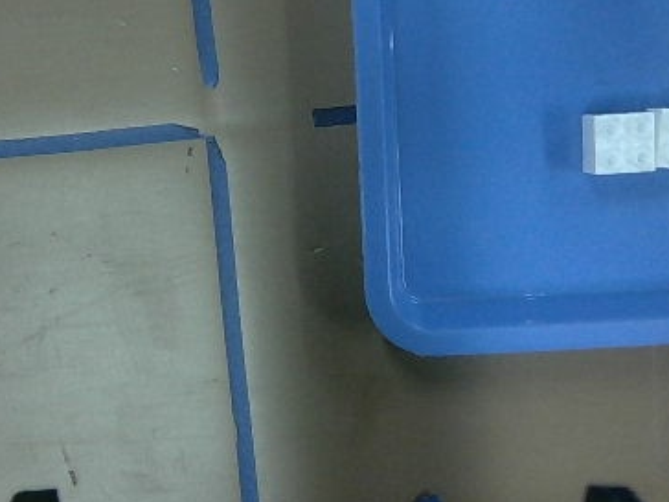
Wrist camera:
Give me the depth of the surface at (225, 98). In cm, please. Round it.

I'd say 47 cm.

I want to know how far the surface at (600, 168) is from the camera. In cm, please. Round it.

47 cm, roughly.

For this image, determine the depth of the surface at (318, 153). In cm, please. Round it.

48 cm from the camera.

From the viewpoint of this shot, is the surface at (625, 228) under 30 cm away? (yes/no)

no

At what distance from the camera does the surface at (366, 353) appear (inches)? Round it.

20 in.

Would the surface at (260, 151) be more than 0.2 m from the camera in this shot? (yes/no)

yes

